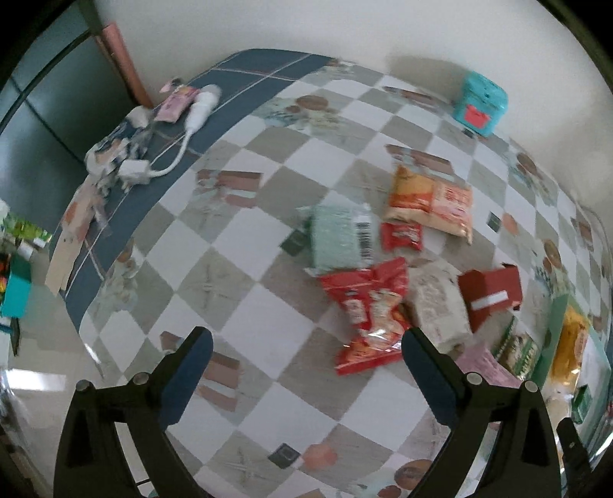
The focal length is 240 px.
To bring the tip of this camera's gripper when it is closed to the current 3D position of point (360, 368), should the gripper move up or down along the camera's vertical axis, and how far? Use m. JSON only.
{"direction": "down", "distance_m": 0.051}

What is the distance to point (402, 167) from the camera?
21.3cm

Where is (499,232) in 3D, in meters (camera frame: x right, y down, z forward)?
(0.238, -0.038, 0.214)

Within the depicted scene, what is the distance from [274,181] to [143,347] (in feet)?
0.78

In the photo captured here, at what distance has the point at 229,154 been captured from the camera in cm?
27.2

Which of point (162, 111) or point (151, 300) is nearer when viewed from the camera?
point (151, 300)

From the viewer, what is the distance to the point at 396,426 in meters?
0.16

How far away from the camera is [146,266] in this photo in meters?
0.23

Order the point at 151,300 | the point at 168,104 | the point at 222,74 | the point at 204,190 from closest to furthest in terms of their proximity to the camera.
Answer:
the point at 151,300
the point at 204,190
the point at 168,104
the point at 222,74

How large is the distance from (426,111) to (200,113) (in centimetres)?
36.5

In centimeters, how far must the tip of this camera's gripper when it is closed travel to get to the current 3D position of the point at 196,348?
6.3

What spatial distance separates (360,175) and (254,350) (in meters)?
0.21

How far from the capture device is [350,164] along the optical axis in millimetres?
254

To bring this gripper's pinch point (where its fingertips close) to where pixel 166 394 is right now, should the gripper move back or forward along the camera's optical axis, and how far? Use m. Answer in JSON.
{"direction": "back", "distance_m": 0.070}

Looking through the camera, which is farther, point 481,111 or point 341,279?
point 481,111

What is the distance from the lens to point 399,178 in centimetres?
21.0

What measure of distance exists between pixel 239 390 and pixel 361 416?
11.0 cm

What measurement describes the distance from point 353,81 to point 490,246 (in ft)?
1.15

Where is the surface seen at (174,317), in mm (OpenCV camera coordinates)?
(-133, 55, 208)

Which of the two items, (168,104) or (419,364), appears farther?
(168,104)

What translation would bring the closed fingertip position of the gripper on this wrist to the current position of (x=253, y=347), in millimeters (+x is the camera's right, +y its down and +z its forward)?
(-46, 40, 65)

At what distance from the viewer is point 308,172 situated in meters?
0.25

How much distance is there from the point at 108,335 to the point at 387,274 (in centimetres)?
31.6

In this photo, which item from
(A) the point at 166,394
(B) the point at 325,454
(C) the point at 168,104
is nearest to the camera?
(A) the point at 166,394

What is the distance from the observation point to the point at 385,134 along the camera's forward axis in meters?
0.27

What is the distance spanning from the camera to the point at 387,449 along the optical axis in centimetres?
15.5

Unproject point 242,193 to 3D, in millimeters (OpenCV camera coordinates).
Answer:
(-71, -79, 250)
